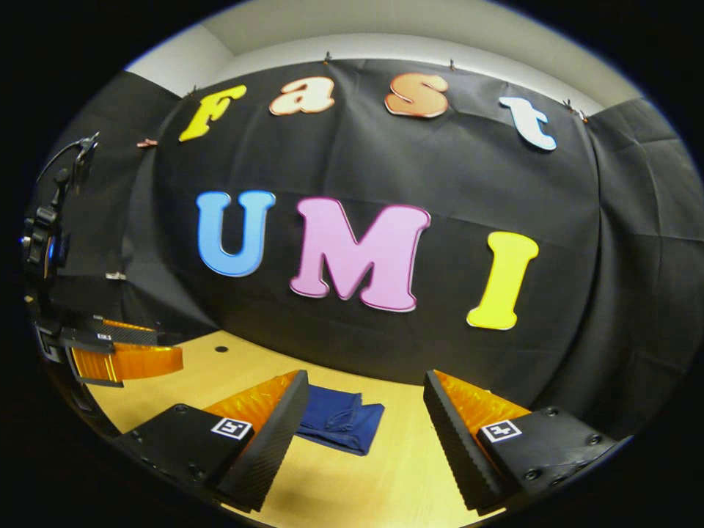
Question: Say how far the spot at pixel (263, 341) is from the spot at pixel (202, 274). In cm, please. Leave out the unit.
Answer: 39.5

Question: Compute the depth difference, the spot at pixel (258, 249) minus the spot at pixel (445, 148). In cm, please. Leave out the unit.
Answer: 17.4

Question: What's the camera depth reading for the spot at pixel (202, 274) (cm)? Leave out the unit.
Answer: 81.6

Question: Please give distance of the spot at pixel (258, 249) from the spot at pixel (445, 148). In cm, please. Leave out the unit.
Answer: 65.7

